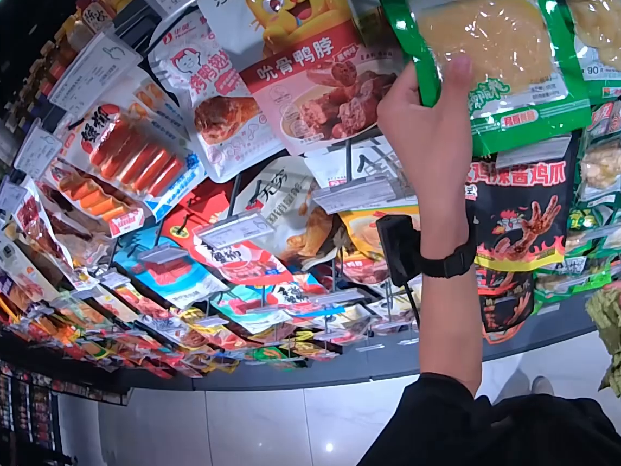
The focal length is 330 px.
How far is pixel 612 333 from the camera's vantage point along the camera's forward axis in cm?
27.5

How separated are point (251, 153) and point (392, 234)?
253 millimetres

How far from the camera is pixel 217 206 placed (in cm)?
54.5

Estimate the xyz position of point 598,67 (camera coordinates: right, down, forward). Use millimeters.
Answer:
(288, -186, 220)

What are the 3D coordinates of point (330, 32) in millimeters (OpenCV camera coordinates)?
(8, -205, 299)

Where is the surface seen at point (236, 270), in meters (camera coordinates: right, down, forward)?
(-0.157, 0.075, 0.683)

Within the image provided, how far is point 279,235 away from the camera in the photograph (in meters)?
0.57

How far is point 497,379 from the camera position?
4.250ft

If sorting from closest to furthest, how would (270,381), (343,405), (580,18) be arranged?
1. (580,18)
2. (343,405)
3. (270,381)

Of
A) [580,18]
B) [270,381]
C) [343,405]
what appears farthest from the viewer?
[270,381]

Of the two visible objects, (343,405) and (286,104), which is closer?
(286,104)

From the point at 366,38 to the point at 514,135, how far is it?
188mm

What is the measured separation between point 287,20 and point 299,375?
1.72 meters

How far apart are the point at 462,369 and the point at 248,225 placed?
29.8 centimetres

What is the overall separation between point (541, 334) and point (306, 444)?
1.37m

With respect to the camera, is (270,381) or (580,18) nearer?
(580,18)

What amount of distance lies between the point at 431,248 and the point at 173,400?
264.9 cm

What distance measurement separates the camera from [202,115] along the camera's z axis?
41.2 centimetres

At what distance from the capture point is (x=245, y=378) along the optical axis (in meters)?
1.86

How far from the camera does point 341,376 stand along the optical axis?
1.54 metres

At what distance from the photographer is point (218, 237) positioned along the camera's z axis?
1.399 ft

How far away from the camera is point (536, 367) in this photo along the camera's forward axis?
1218 millimetres
